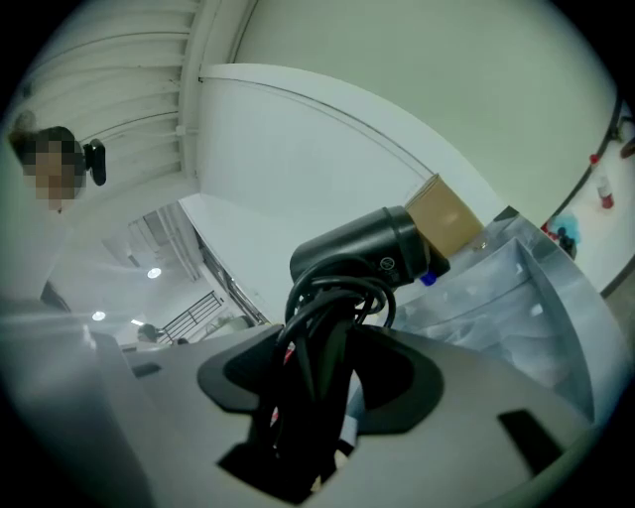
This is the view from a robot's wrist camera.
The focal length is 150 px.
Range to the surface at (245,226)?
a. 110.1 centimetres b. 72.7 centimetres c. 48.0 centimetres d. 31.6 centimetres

a

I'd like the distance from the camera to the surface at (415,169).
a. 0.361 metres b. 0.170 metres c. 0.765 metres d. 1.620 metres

a

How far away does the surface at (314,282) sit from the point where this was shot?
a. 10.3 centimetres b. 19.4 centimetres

a

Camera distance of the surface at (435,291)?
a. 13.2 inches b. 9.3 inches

a

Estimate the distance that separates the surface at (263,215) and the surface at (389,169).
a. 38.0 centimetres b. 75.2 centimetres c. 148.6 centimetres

b

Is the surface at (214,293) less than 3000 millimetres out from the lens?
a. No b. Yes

a

